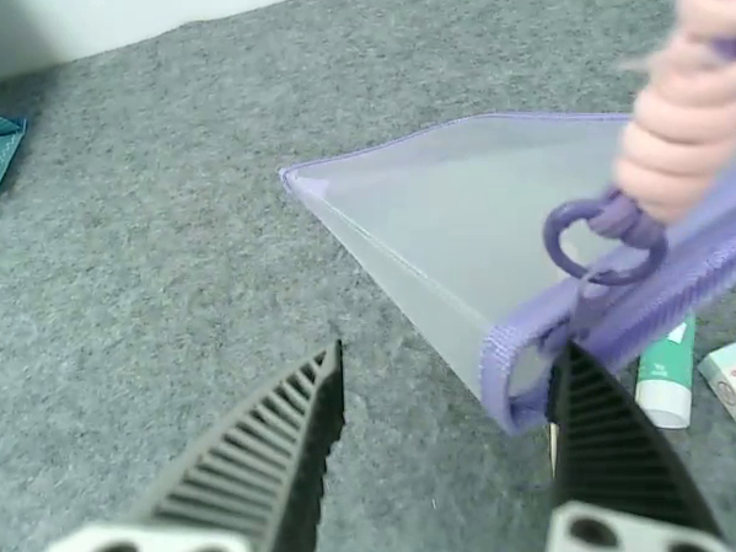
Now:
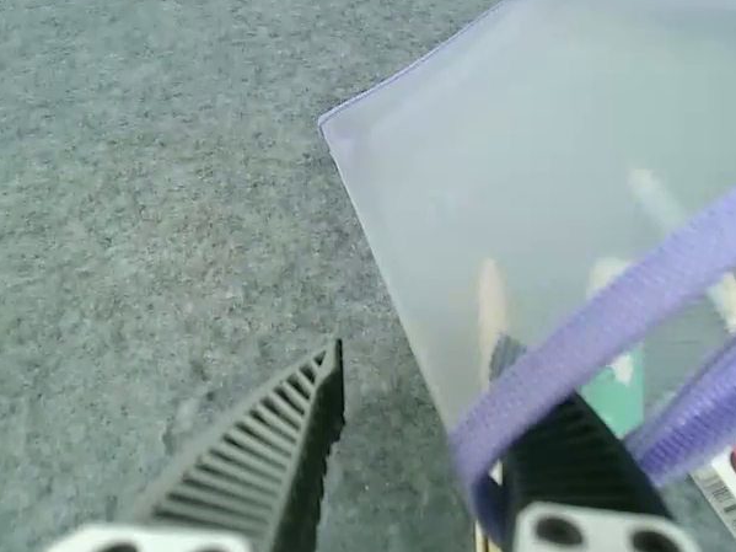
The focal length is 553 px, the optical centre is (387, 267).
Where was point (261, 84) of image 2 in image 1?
[371, 99]
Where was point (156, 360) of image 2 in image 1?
[303, 320]
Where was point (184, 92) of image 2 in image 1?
[310, 108]
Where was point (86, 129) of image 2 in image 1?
[236, 142]
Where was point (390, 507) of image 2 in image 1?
[483, 431]
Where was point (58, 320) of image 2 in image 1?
[229, 290]
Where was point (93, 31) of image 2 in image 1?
[234, 59]
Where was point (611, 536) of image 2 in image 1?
on the gripper
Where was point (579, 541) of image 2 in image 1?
on the gripper
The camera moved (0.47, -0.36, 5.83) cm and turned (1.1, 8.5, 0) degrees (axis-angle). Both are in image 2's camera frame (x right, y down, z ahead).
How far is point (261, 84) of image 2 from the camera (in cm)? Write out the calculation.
Match in image 1: (371, 99)
Lens distortion: small
Corrected for the turn = (371, 99) rotated by (-1.1, -8.5, 0) degrees = (288, 108)
Shift in x = 288 - 261 = 27 px
Pixels from centre = 288 - 387 = -99 px
Depth = (focal length * move right - pixels from centre * move ahead) / shift = (553 * 0.47 - (-99) * 5.83) / 27 = (259.91 - (-577.17)) / 27 = 837.08 / 27 = 31.0 cm
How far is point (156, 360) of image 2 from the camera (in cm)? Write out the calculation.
Match in image 1: (303, 320)
Lens distortion: small
Corrected for the turn = (303, 320) rotated by (-1.1, -8.5, 0) degrees = (216, 333)
Shift in x = 216 - 156 = 60 px
Pixels from centre = 216 - 387 = -171 px
Depth = (focal length * move right - pixels from centre * move ahead) / shift = (553 * 0.47 - (-171) * 5.83) / 60 = (259.91 - (-996.93)) / 60 = 1256.84 / 60 = 20.9 cm
